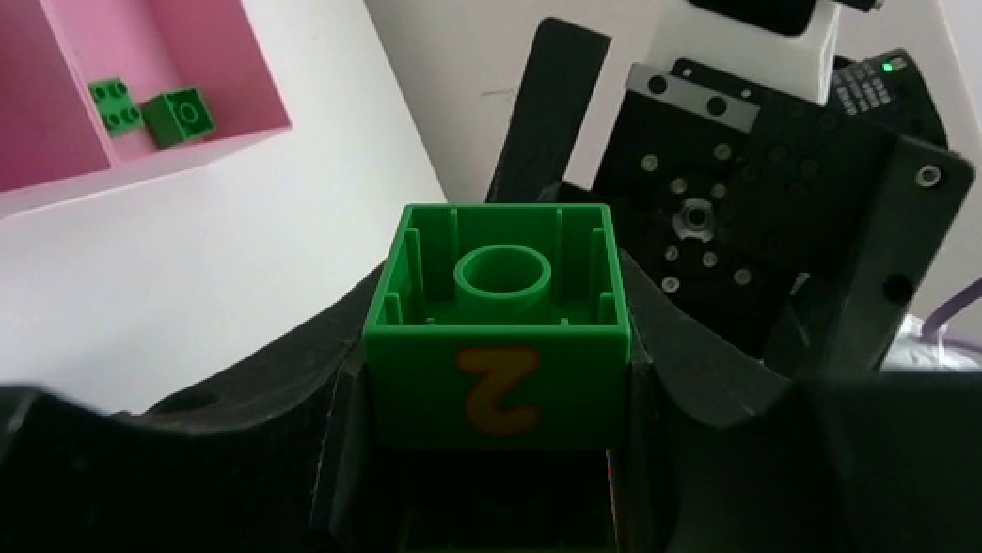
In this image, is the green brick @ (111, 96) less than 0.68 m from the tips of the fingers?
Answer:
Yes.
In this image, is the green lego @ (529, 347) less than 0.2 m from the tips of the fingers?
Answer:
Yes.
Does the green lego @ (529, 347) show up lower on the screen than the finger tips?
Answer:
Yes.
